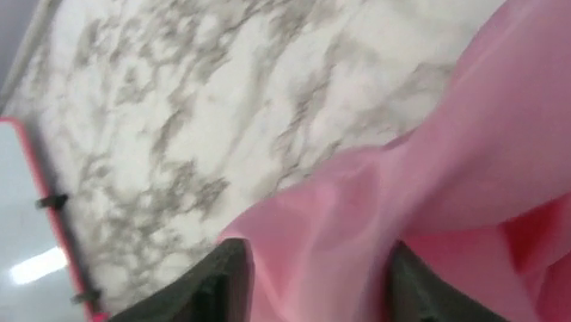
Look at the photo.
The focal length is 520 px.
farthest of the point at (166, 257) and the point at (8, 216) - the point at (8, 216)
farthest of the point at (124, 130) and the point at (176, 26) - the point at (124, 130)
farthest of the point at (166, 84) and the point at (80, 205) - the point at (80, 205)
depth to the point at (208, 146) - 535 mm
